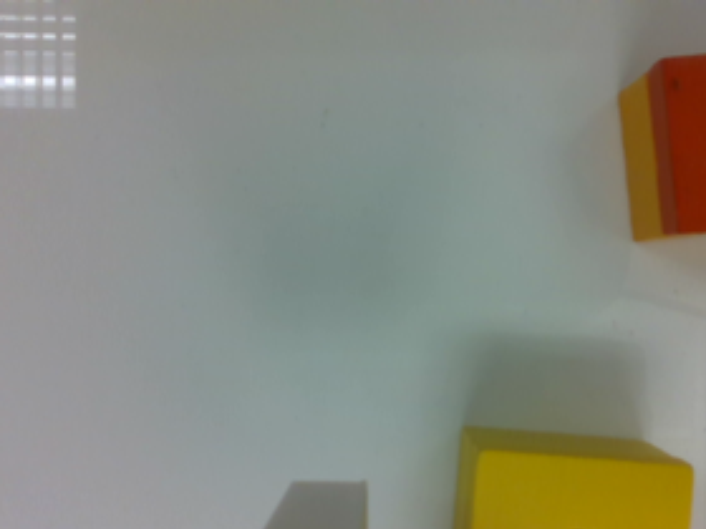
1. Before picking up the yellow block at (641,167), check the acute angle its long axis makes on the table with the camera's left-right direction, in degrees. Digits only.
83
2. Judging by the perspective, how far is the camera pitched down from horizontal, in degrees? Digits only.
88
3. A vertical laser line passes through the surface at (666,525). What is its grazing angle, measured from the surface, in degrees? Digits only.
88
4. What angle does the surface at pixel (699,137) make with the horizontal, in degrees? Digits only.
2
